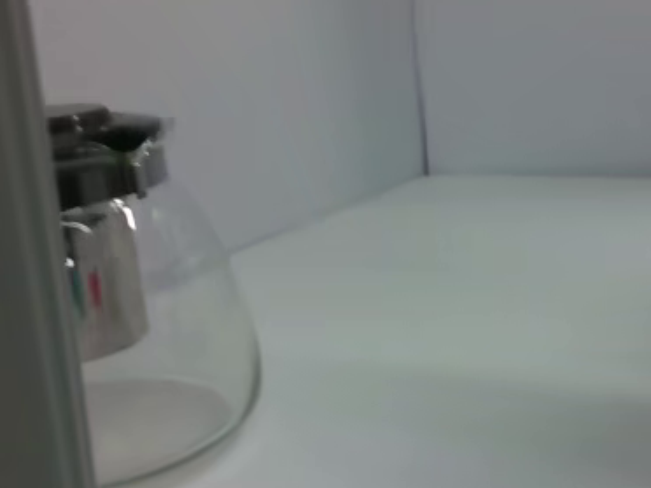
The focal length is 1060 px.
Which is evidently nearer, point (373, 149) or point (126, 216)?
point (126, 216)

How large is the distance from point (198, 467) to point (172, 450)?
0.040 ft

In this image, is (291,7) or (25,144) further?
(291,7)

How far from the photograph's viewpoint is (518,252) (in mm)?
605

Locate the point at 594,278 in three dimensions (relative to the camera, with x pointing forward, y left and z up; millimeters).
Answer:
(543, -138, -18)

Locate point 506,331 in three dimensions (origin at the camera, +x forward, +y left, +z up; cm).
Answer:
(47.9, -8.2, -4.0)

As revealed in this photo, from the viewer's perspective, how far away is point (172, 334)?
0.365 meters

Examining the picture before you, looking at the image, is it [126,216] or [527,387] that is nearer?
[126,216]

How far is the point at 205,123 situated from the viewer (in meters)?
0.641

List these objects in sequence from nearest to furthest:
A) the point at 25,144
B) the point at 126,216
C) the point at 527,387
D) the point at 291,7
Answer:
the point at 25,144 → the point at 126,216 → the point at 527,387 → the point at 291,7

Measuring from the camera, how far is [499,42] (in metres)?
0.806

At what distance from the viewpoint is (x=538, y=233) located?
2.102ft

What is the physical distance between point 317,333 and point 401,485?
0.548 feet

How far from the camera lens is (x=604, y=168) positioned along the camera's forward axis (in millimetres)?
789

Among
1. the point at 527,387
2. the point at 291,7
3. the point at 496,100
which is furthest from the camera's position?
the point at 496,100

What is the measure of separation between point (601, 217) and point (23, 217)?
0.516 metres

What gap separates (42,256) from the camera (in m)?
0.207

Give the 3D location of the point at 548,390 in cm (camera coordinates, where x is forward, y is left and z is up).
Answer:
(40.7, -8.6, -5.7)

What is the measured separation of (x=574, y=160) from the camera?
799 millimetres

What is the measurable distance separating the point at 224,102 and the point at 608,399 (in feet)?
1.117

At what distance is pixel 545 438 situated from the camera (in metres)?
0.367

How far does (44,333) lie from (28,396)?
0.49 inches

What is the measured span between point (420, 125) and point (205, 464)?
51.8 centimetres
